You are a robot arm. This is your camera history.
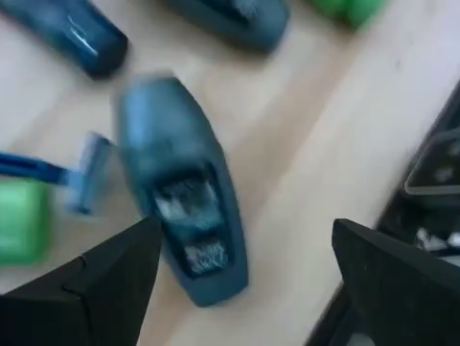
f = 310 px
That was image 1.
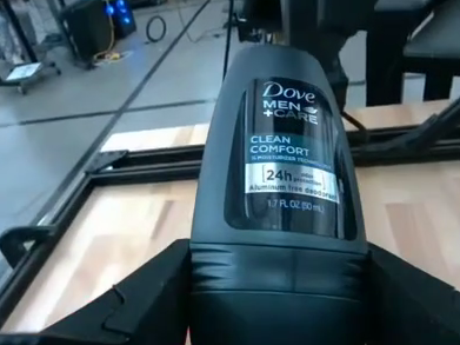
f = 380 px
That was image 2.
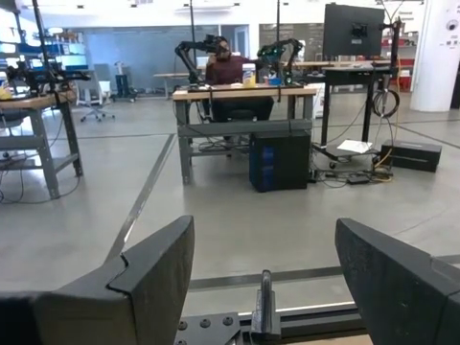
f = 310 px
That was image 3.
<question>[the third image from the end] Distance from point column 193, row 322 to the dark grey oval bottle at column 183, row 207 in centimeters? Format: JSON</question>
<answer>{"value_cm": 7.1}</answer>
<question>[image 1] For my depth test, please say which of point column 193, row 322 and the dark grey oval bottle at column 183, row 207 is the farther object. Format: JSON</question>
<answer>{"value": "point column 193, row 322"}</answer>
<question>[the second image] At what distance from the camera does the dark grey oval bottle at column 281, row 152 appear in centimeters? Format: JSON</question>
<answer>{"value_cm": 9.4}</answer>
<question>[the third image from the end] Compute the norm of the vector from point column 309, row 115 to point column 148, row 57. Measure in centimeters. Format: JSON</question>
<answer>{"value_cm": 10.2}</answer>
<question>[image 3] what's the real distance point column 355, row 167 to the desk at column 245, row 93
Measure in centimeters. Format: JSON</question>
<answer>{"value_cm": 130.3}</answer>
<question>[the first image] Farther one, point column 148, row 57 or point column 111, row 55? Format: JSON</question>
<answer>{"value": "point column 148, row 57"}</answer>
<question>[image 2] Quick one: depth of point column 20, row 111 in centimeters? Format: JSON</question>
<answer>{"value_cm": 357.6}</answer>
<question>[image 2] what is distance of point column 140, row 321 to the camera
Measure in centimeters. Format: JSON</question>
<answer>{"value_cm": 6.1}</answer>
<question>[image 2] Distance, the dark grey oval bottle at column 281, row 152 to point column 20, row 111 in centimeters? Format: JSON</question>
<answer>{"value_cm": 403.2}</answer>
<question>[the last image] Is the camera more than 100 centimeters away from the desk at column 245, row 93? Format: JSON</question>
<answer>{"value": true}</answer>
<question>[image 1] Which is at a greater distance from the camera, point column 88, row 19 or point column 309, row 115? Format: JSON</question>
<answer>{"value": "point column 309, row 115"}</answer>
